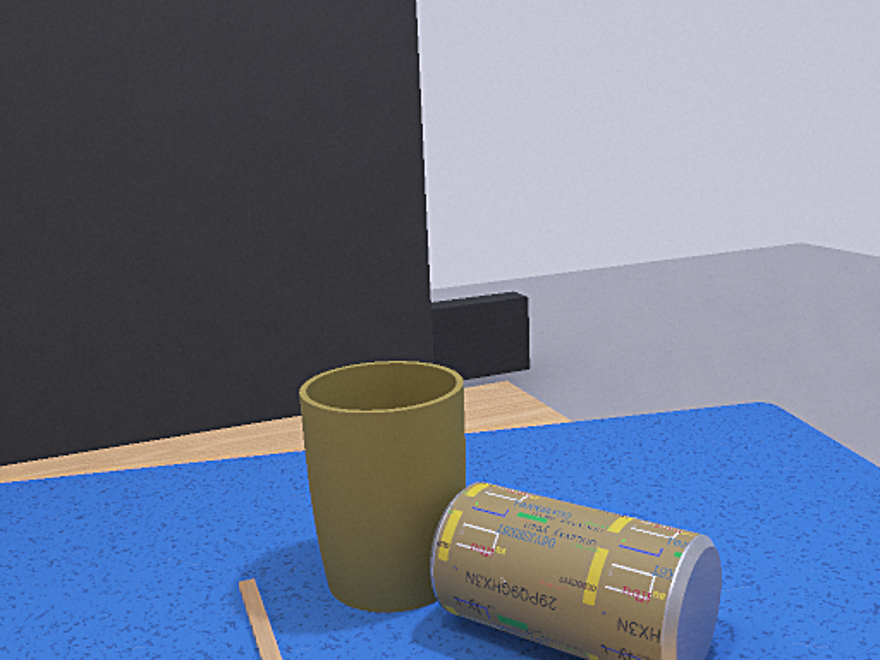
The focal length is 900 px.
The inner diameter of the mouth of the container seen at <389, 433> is 7.8 cm.
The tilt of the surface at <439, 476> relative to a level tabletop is 89°.
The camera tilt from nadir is 75°.
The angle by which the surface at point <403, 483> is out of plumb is 1°.
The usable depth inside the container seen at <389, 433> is 10.7 cm.
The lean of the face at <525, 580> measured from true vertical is 21°.
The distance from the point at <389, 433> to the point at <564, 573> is 10.3 cm.
